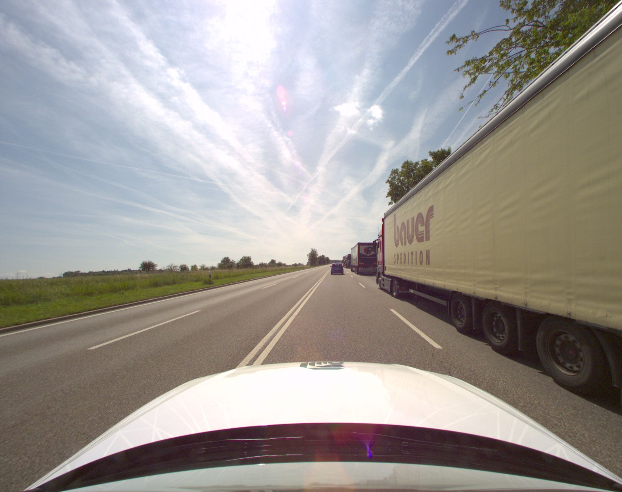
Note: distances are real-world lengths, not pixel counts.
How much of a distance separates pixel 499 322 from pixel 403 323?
2519 millimetres

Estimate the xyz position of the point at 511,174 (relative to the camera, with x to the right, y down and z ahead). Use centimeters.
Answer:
(301, -104, 402)

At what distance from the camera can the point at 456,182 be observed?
5798 mm

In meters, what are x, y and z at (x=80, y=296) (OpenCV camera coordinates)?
(-8.92, 1.96, 10.62)

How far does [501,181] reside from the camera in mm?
4257

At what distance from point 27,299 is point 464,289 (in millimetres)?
13261

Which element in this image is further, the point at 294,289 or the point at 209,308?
the point at 294,289

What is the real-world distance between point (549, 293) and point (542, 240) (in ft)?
2.22

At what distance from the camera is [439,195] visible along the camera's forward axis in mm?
6780

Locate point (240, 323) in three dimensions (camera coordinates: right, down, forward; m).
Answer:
(-1.83, 2.02, 7.03)

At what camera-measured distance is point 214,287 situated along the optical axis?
17666mm

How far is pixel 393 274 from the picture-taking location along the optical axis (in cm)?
1156

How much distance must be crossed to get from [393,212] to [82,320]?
1139 cm

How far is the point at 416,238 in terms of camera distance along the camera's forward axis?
27.8ft

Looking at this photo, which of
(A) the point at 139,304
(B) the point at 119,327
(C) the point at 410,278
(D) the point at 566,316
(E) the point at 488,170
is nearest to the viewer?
(D) the point at 566,316

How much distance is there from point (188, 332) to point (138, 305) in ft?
19.4

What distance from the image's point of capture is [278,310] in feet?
28.8

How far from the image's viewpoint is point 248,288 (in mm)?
17682

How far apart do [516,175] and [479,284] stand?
1948 millimetres

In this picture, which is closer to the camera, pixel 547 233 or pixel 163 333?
pixel 547 233

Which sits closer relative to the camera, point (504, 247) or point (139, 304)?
point (504, 247)

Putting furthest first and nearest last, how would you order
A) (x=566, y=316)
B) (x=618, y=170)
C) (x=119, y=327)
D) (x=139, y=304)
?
1. (x=139, y=304)
2. (x=119, y=327)
3. (x=566, y=316)
4. (x=618, y=170)

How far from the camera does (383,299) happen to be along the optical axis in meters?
11.1
